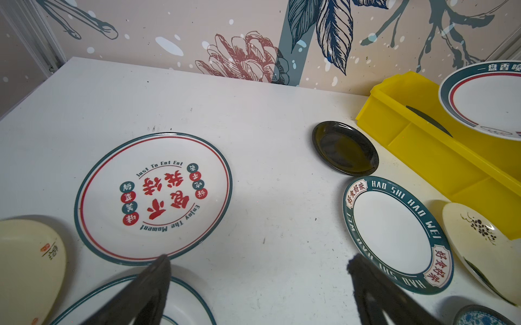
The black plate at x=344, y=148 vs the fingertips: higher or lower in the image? Higher
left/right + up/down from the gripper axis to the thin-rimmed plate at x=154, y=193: Left: 15.4 cm / down: 7.9 cm
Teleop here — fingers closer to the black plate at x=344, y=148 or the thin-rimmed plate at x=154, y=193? The thin-rimmed plate
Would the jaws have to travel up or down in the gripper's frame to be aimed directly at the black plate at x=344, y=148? Down
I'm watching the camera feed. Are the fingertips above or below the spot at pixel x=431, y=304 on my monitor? Above
